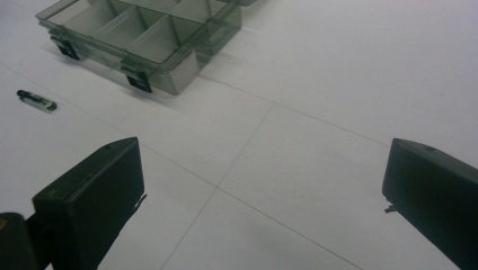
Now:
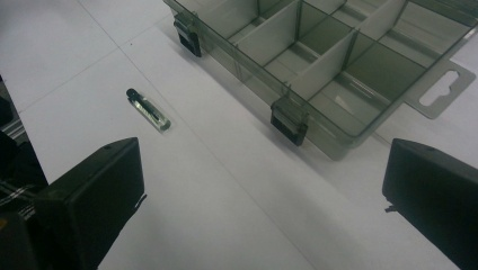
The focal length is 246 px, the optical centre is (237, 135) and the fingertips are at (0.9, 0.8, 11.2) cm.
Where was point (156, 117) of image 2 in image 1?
[43, 103]
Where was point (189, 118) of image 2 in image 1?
[72, 99]
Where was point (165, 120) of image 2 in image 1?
[50, 103]
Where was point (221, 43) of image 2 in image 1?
[84, 40]
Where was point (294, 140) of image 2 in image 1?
[145, 89]
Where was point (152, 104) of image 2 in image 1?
[40, 96]
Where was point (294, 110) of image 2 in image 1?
[131, 63]
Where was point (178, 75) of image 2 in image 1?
[62, 75]
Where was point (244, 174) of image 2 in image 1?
[114, 121]
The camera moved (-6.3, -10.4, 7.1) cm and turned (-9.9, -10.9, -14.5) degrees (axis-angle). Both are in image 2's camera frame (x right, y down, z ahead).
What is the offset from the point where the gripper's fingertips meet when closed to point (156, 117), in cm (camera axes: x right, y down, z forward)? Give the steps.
Same point in image 1: (43, 103)
Lens distortion: small
Without the rotation = (43, 103) rotated by (9.9, 10.9, 14.5) degrees = (120, 25)
Shift in y = 25 − 117 = -92 px
Pixels from centre = 25 − 135 = -110 px
Depth = (focal length × move down − pixels from centre × move ahead) ÷ shift = (246 × (-10.4) − (-110) × 7.1) ÷ (-92) = (-2558.4 − (-781)) ÷ (-92) = -1777.4 ÷ (-92) = 19.3 cm
Right of the camera = (x − centre x) × depth ÷ focal length = (156 − 237) × 19.3 ÷ 246 = -6.4 cm
Down from the camera = (y − centre y) × depth ÷ focal length = (117 − 135) × 19.3 ÷ 246 = -1.4 cm
From the fingertips = (right, down, depth) − fingertips = (-6.4, -1.4, 19.3) − (0.9, 0.8, 11.2) = (-7.3, -2.2, 8.1) cm
Between the fingers? no
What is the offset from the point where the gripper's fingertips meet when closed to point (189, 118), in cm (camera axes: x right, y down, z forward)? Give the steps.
Same point in image 1: (72, 99)
Lens distortion: small
Without the rotation = (72, 99) rotated by (9.9, 10.9, 14.5) degrees = (144, 27)
Shift in y = 27 − 118 = -91 px
Pixels from centre = 27 − 135 = -108 px
Depth = (focal length × move down − pixels from centre × move ahead) ÷ shift = (246 × (-10.4) − (-108) × 7.1) ÷ (-91) = (-2558.4 − (-766.8)) ÷ (-91) = -1791.6 ÷ (-91) = 19.7 cm
Right of the camera = (x − centre x) × depth ÷ focal length = (189 − 237) × 19.7 ÷ 246 = -3.8 cm
Down from the camera = (y − centre y) × depth ÷ focal length = (118 − 135) × 19.7 ÷ 246 = -1.4 cm
From the fingertips = (right, down, depth) − fingertips = (-3.8, -1.4, 19.7) − (0.9, 0.8, 11.2) = (-4.7, -2.2, 8.5) cm
Between the fingers? no
